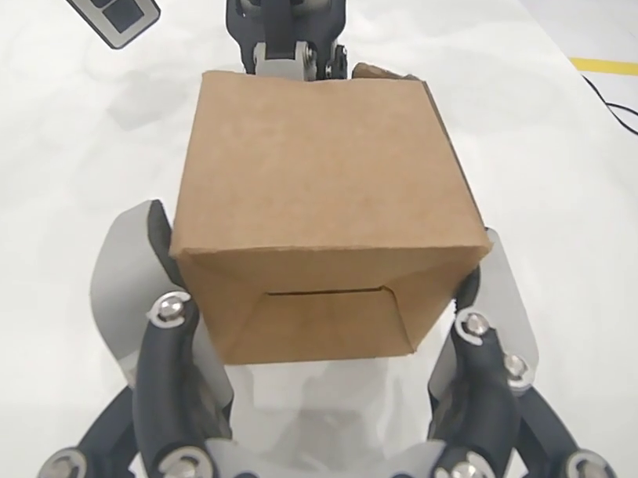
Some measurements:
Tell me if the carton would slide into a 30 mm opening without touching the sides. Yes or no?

No.

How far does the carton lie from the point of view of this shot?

104 mm.

